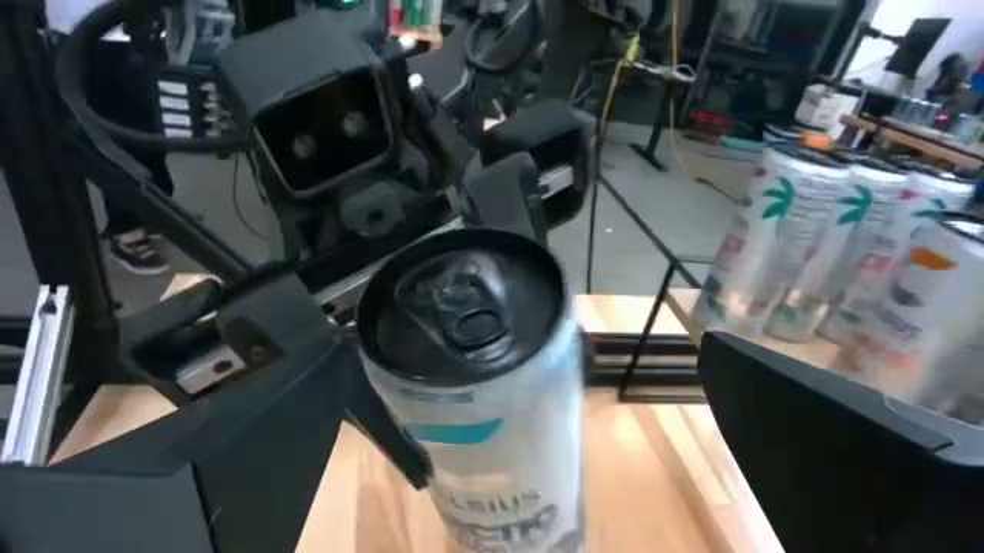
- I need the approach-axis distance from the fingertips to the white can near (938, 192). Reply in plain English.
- It's 10.4 inches.
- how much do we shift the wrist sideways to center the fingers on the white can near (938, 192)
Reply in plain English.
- 12.6 inches to the right or so.
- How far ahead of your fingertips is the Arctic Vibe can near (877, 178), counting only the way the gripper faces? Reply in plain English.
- 10.1 inches in the pointing direction.
